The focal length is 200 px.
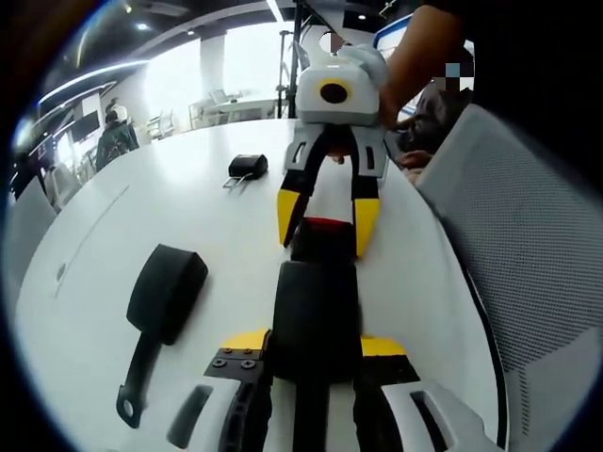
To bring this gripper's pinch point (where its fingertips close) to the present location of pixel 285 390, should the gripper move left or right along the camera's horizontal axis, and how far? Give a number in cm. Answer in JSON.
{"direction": "left", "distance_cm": 1.9}

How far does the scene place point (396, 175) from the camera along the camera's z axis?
0.303m

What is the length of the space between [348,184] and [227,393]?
26.7cm

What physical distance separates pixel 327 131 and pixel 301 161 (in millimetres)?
46

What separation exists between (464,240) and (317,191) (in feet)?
0.640

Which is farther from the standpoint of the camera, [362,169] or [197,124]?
[197,124]

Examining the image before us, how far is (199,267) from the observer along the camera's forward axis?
0.468 ft

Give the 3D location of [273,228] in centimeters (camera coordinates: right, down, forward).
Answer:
(-3.7, -1.2, 19.7)

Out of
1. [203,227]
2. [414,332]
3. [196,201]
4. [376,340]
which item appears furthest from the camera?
[196,201]

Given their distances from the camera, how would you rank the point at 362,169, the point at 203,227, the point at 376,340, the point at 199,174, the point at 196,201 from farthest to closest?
the point at 199,174, the point at 196,201, the point at 203,227, the point at 362,169, the point at 376,340

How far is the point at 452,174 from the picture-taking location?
0.696 feet

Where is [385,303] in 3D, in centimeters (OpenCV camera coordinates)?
(5.8, 4.9, 14.3)

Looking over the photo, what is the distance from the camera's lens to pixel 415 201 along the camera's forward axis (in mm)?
249

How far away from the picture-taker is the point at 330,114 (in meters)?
0.158

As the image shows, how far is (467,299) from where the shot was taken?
0.142 m

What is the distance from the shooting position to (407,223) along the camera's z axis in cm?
21.4

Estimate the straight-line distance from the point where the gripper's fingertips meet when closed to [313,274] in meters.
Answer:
0.039

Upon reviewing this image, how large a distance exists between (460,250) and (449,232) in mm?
30

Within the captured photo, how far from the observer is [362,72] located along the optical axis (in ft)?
0.396

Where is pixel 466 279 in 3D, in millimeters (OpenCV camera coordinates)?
(165, 41, 162)

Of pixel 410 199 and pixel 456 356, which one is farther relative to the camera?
pixel 410 199

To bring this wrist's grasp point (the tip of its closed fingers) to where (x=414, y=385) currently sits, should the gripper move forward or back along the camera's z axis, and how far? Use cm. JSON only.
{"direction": "back", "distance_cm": 6.2}

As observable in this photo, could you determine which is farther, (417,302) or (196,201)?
(196,201)

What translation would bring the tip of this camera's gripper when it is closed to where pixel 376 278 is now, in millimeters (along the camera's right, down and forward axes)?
(51, -27, 44)

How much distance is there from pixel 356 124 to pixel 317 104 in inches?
1.69

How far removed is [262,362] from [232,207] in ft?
0.612

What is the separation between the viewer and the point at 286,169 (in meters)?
0.179
